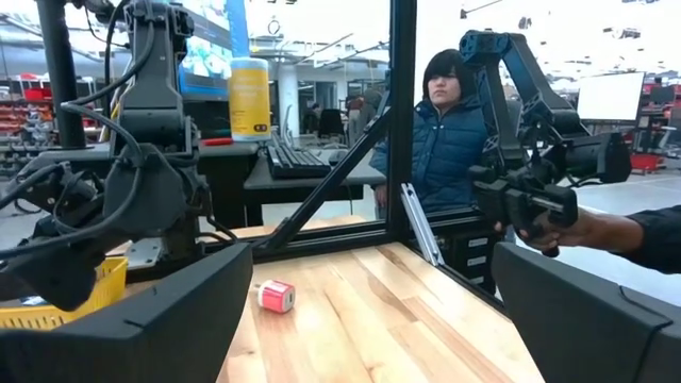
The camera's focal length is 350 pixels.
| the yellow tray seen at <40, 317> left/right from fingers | Left by 300 mm |
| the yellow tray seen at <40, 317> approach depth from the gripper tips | 168 mm |
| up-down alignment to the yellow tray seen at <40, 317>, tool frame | Down by 166 mm |
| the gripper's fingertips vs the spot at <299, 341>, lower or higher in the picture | Higher |
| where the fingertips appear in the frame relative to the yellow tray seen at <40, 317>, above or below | Above |
